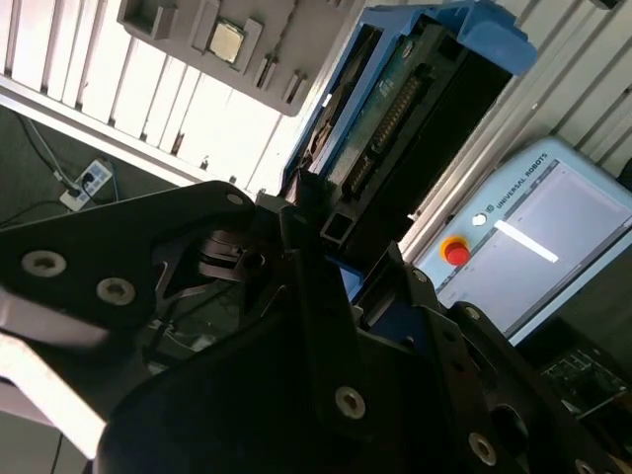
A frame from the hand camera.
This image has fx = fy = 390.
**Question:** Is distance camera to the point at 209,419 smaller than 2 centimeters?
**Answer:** no

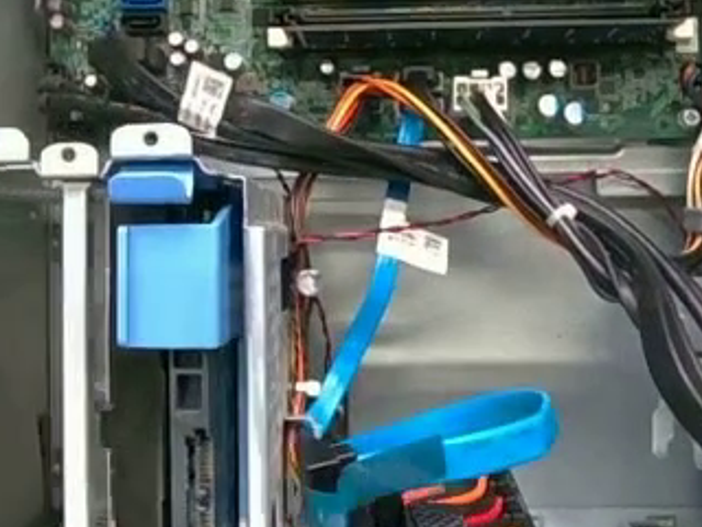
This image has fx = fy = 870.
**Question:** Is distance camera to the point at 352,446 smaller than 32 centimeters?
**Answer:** yes

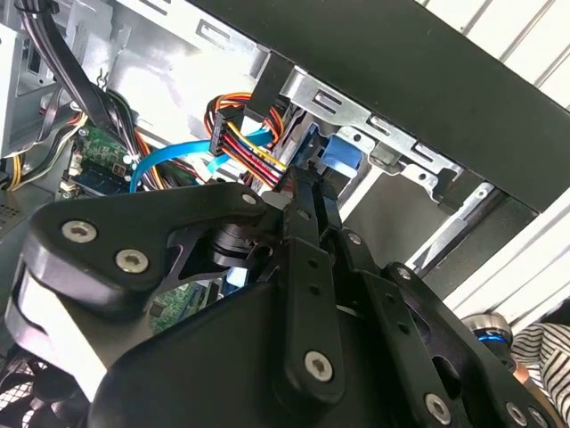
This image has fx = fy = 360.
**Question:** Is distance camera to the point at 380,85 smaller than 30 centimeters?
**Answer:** yes

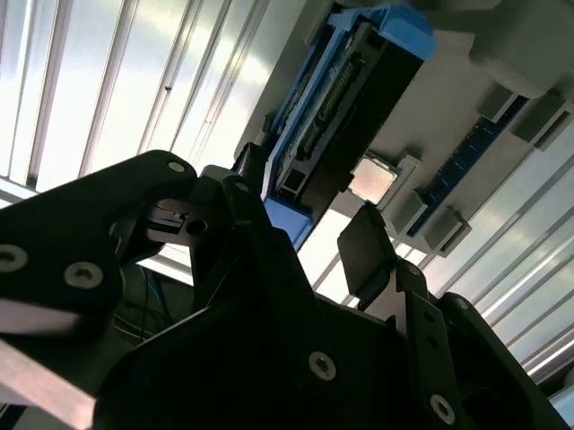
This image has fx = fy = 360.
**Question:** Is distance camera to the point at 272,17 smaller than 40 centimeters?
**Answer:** yes

